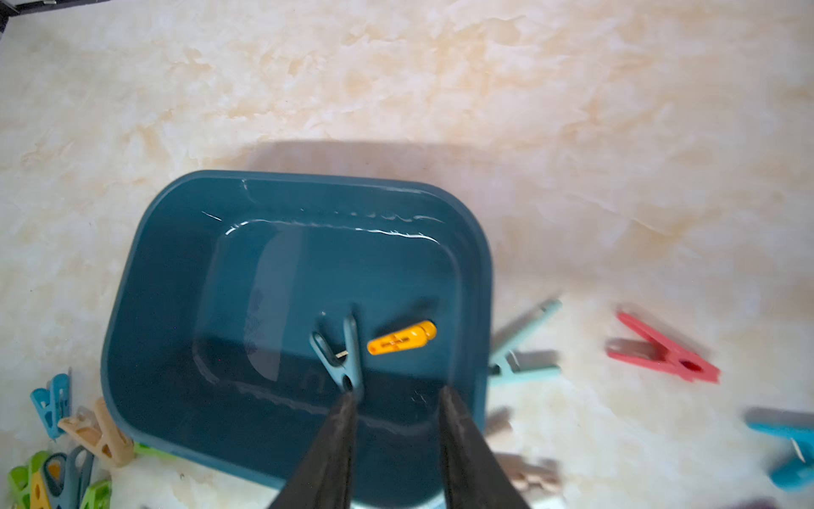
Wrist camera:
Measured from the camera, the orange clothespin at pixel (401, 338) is eight inches away.
